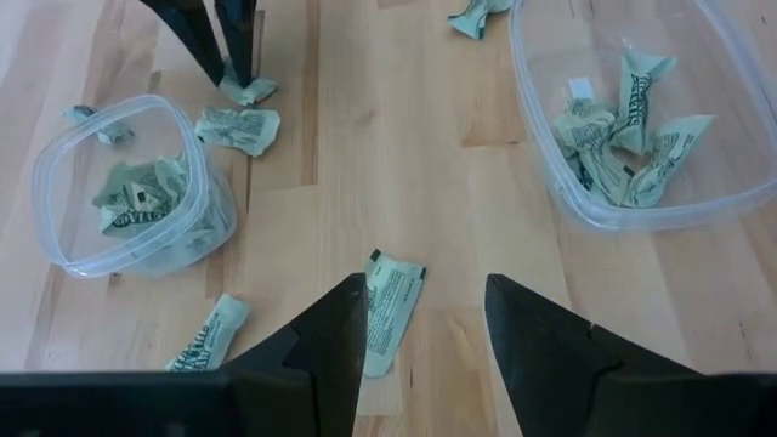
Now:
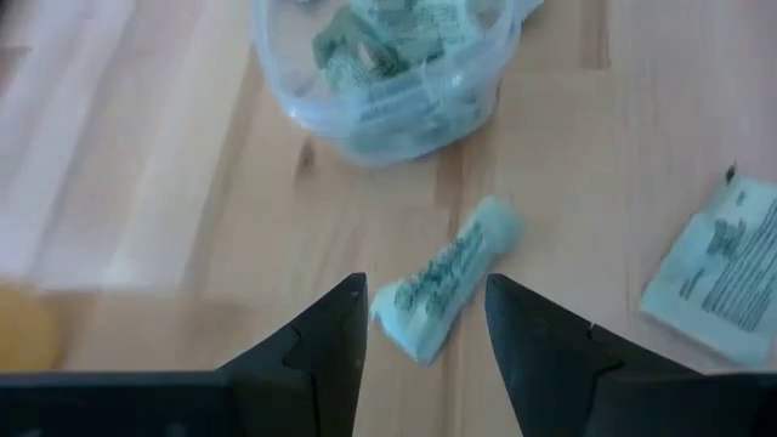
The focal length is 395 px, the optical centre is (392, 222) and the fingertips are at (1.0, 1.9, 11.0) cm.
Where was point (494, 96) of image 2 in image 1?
[236, 214]
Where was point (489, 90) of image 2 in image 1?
[227, 212]
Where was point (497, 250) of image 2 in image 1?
[234, 327]
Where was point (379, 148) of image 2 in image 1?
[163, 263]
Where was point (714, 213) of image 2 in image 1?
[367, 282]
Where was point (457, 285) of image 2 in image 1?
[209, 357]
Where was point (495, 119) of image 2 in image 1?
[245, 225]
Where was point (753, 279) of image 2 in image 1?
[383, 322]
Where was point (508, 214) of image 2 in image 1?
[236, 304]
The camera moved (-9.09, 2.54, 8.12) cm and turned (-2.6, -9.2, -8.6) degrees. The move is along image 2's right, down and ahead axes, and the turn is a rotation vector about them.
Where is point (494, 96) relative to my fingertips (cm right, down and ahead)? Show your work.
In image 1: (236, 214)
Lens distortion: small
Without the rotation = (236, 214) rotated by (2.6, 9.2, 8.6) degrees = (309, 179)
Disparity in x = 309 - 494 = -185 px
Pixels from centre = 309 - 392 = -83 px
Depth = (focal length · move right - pixels from centre · move ahead) / disparity = (395 · (-9.09) - (-83) · 8.12) / (-185) = (-3590.55 - (-673.96)) / (-185) = -2916.59 / (-185) = 15.8 cm
Right of the camera = (x - centre x) · depth / focal length = (494 - 392) · 15.8 / 395 = 4.1 cm
Down from the camera = (y - centre y) · depth / focal length = (96 - 222) · 15.8 / 395 = -5.0 cm
Offset = (right, down, depth) - fingertips = (4.1, -5.0, 15.8) - (1.0, 1.9, 11.0) = (3.1, -6.9, 4.8) cm
Between the fingers? no
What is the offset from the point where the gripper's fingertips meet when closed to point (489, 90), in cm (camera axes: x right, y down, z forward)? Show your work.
In image 1: (227, 212)
Lens distortion: small
Without the rotation = (227, 212) rotated by (2.6, 9.2, 8.6) degrees = (301, 176)
Disparity in x = 301 - 489 = -188 px
Pixels from centre = 301 - 392 = -91 px
Depth = (focal length · move right - pixels from centre · move ahead) / disparity = (395 · (-9.09) - (-91) · 8.12) / (-188) = (-3590.55 - (-738.92)) / (-188) = -2851.63 / (-188) = 15.2 cm
Right of the camera = (x - centre x) · depth / focal length = (489 - 392) · 15.2 / 395 = 3.7 cm
Down from the camera = (y - centre y) · depth / focal length = (90 - 222) · 15.2 / 395 = -5.1 cm
Offset = (right, down, depth) - fingertips = (3.7, -5.1, 15.2) - (1.0, 1.9, 11.0) = (2.7, -7.0, 4.2) cm
Between the fingers? no
